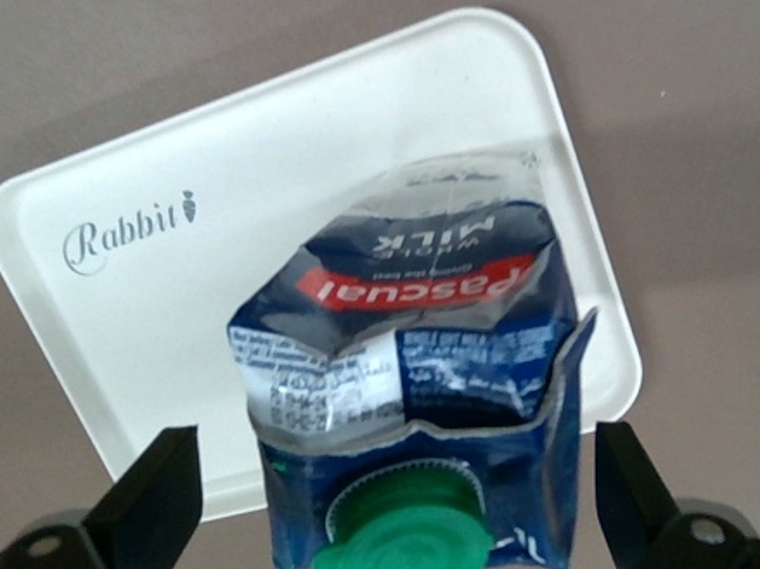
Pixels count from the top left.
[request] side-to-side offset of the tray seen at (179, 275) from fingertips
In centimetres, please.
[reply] 12.3 cm left
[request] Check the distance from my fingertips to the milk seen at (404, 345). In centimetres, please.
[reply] 5.1 cm
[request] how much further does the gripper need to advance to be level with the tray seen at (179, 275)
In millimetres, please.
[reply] 181 mm
